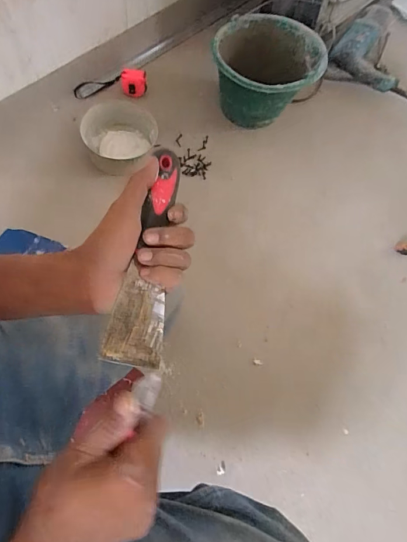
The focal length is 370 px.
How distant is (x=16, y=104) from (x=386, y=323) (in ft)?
3.227

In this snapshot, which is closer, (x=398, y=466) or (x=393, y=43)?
(x=398, y=466)

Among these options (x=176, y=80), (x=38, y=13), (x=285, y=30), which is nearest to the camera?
(x=38, y=13)

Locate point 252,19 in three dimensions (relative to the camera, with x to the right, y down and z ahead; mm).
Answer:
(115, -647, 953)

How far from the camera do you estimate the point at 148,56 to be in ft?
3.557

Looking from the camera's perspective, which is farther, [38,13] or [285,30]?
[285,30]

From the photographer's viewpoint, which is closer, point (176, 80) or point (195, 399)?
point (195, 399)

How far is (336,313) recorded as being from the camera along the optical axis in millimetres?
839

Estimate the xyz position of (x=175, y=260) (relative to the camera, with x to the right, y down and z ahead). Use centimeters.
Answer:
(-2.7, -0.9, 30.7)

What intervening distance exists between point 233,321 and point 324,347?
192 millimetres

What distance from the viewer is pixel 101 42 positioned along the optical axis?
921mm

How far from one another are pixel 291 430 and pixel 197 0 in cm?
116.2

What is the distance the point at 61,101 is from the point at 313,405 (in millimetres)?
944

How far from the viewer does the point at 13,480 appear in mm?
362

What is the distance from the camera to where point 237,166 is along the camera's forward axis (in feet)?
3.152

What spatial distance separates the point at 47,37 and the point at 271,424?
96.2 cm

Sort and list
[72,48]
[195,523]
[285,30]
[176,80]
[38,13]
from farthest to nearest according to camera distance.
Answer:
[176,80] > [285,30] > [72,48] > [38,13] > [195,523]

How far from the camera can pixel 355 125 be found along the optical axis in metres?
1.039

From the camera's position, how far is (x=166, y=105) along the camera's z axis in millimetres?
1195

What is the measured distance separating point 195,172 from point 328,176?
326 millimetres

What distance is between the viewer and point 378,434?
0.765 m

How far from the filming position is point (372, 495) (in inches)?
27.96

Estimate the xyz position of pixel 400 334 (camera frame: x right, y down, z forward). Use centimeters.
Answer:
(39.8, 13.0, 85.0)
